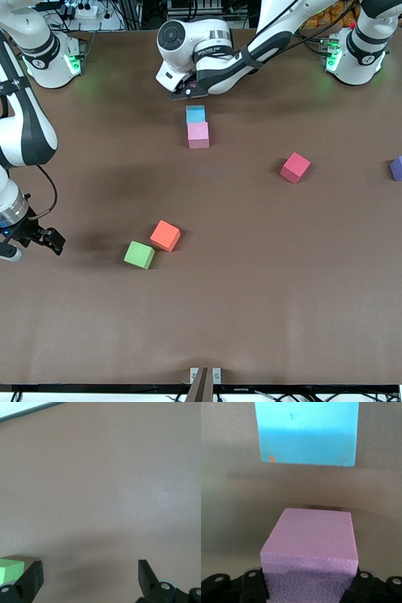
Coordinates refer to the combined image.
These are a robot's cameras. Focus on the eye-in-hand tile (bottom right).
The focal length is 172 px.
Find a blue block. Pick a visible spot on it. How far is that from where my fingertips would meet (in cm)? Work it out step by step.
Where the fingertips would meet: pixel (313, 563), depth ~ 16.4 cm
Blue block: pixel (310, 426), depth ~ 9.7 cm
Forward = object depth - fingertip depth = 9.7 - 16.4 = -6.7 cm
Right of the fingertips ~ 0.2 cm
Down from the fingertips ~ -10.3 cm
Distance = sqrt(forward**2 + right**2 + down**2) = sqrt((-6.7)**2 + 0.2**2 + (-10.3)**2) = 12.3 cm
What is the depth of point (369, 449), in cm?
15.1
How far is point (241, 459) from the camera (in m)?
0.17
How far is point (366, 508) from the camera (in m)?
0.18
